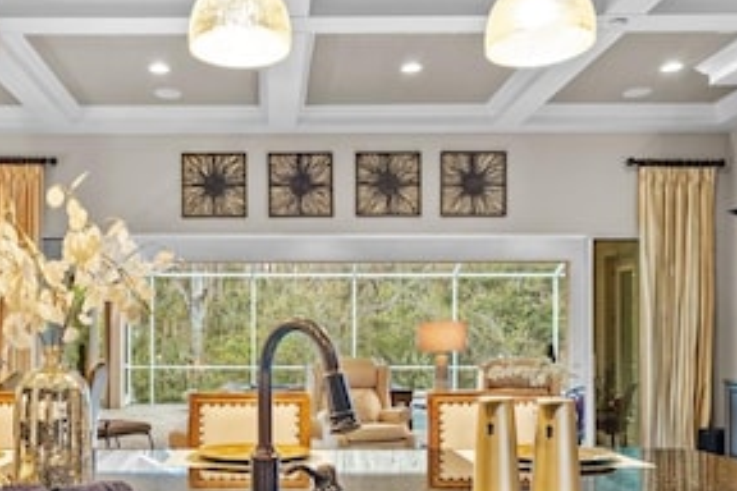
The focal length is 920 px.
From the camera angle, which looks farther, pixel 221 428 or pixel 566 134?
pixel 566 134

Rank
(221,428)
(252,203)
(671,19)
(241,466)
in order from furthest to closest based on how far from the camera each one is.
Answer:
(252,203)
(671,19)
(221,428)
(241,466)

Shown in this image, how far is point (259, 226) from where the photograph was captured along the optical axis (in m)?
6.92

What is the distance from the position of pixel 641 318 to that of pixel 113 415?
13.6 ft

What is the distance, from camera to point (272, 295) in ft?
25.0

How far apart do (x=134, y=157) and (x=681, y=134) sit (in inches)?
163

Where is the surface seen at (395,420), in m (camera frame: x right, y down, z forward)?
(0.19, 1.38, 7.21)

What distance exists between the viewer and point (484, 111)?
686cm

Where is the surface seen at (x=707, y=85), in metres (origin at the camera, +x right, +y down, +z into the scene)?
(2.25, -1.06, 6.51)

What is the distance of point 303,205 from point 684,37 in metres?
2.87

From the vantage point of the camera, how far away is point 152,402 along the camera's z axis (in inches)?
291

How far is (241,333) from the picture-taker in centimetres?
763

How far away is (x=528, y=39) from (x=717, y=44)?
382 centimetres

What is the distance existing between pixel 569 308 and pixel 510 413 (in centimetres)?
609

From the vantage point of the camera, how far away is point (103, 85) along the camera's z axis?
5.97 metres

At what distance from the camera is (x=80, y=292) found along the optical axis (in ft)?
5.35

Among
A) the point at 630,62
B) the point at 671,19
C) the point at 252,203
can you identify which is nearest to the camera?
the point at 671,19

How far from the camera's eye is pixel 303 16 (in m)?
4.40

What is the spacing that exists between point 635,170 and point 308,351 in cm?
293

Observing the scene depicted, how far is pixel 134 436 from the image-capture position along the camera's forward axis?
23.0ft

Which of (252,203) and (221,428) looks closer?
(221,428)

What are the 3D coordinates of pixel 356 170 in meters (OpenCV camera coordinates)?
(-0.11, -0.56, 7.01)

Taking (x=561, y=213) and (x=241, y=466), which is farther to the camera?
(x=561, y=213)
